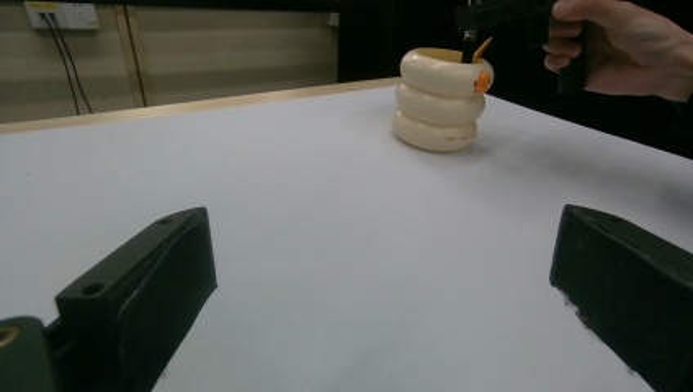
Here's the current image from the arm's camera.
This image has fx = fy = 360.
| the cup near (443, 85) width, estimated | 0.096 m. |
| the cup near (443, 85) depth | 0.363 m. |
